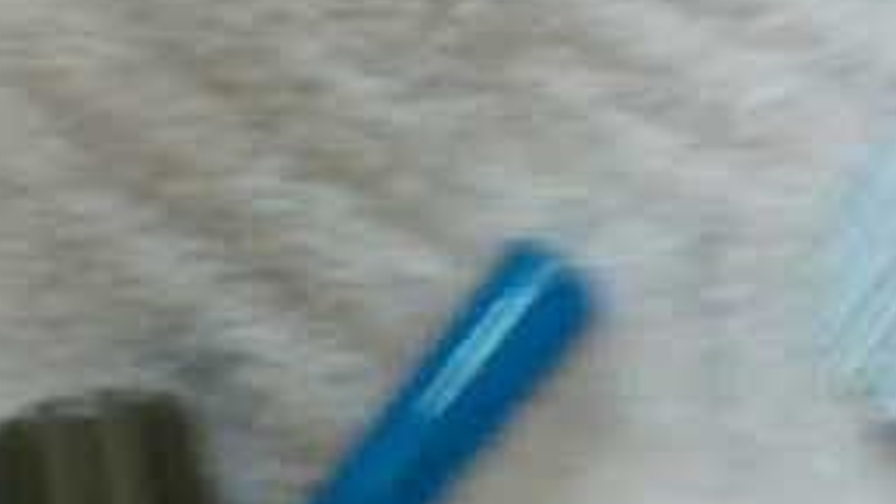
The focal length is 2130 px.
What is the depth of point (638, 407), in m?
0.356
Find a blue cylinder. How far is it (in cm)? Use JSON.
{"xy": [526, 309], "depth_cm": 35.3}
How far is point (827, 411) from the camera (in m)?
0.341
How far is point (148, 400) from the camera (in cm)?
37.0
